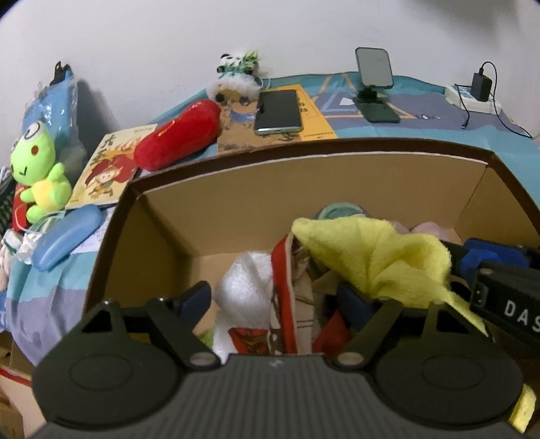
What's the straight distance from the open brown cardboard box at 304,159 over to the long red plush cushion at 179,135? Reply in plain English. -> The distance is about 250 millimeters.
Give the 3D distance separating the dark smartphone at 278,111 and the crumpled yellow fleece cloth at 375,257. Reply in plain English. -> About 339 millimeters.
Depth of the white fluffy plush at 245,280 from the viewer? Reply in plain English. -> It's roughly 153 millimeters from the lens.
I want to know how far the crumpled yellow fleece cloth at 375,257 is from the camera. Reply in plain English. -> That's 136 millimeters.
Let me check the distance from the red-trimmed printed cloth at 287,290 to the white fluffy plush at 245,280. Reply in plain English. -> I get 39 millimeters.
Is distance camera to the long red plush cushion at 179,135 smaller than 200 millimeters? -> No.
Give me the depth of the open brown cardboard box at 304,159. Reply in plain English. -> Around 178 millimeters.
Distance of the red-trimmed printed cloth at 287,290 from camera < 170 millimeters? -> Yes.
